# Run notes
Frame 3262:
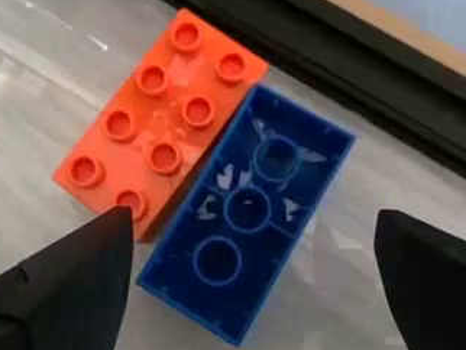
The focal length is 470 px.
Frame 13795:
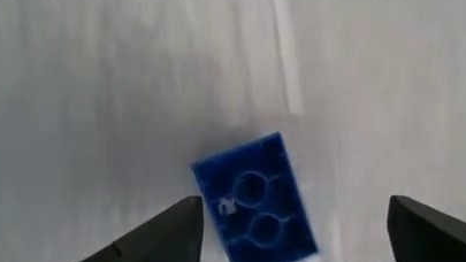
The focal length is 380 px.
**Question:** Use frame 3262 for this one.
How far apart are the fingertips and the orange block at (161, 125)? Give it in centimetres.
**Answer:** 4.5

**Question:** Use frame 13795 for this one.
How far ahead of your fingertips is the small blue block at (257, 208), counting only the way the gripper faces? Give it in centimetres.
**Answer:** 2.5

